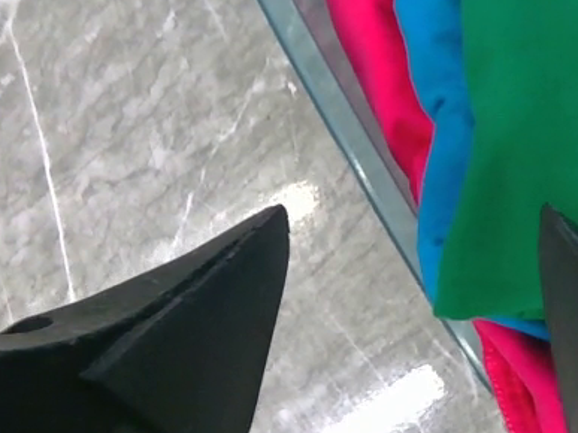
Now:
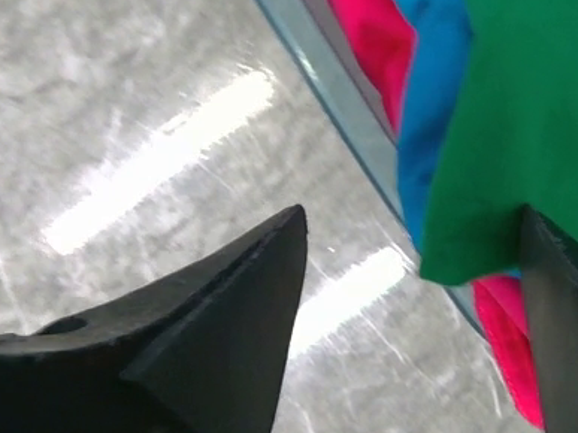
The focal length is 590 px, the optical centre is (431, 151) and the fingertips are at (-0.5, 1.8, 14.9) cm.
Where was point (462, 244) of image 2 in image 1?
[470, 284]
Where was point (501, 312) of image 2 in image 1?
[506, 367]
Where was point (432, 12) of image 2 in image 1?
[446, 108]
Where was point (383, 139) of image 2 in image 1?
[412, 223]
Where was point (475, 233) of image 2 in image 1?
[481, 277]
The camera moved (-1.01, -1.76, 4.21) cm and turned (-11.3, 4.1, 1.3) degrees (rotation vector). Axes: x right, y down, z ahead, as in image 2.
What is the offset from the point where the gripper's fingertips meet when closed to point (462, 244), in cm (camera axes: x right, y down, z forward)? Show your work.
In image 1: (470, 284)
Lens distortion: small
With the camera's turn undone = (470, 284) rotated by (11.3, -4.1, -1.3) degrees = (429, 165)
Shift in y = 165 − 244 = -79 px
Pixels from centre = 165 − 151 = 14 px
Depth = (focal length × move down − pixels from centre × move ahead) ÷ shift = (590 × (-1.76) − 14 × 4.21) ÷ (-79) = (-1038.4 − 58.94) ÷ (-79) = -1097.34 ÷ (-79) = 13.9 cm
Right of the camera = (x − centre x) × depth ÷ focal length = (462 − 431) × 13.9 ÷ 590 = 0.7 cm
Down from the camera = (y − centre y) × depth ÷ focal length = (244 − 151) × 13.9 ÷ 590 = 2.2 cm
Offset = (right, down, depth) − fingertips = (0.7, 2.2, 13.9) − (-0.5, 1.8, 14.9) = (1.2, 0.4, -1.0) cm
Between the fingers? yes
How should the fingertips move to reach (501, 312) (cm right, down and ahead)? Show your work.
In image 1: (506, 367)
Lens distortion: small
With the camera's turn undone = (506, 367) rotated by (11.3, -4.1, -1.3) degrees = (464, 240)
Shift in y = 240 − 312 = -72 px
Pixels from centre = 240 − 151 = 89 px
Depth = (focal length × move down − pixels from centre × move ahead) ÷ shift = (590 × (-1.76) − 89 × 4.21) ÷ (-72) = (-1038.4 − 374.69) ÷ (-72) = -1413.09 ÷ (-72) = 19.6 cm
Right of the camera = (x − centre x) × depth ÷ focal length = (501 − 431) × 19.6 ÷ 590 = 2.3 cm
Down from the camera = (y − centre y) × depth ÷ focal length = (312 − 151) × 19.6 ÷ 590 = 5.3 cm
Offset = (right, down, depth) − fingertips = (2.3, 5.3, 19.6) − (-0.5, 1.8, 14.9) = (2.8, 3.5, 4.7) cm
Between the fingers? no
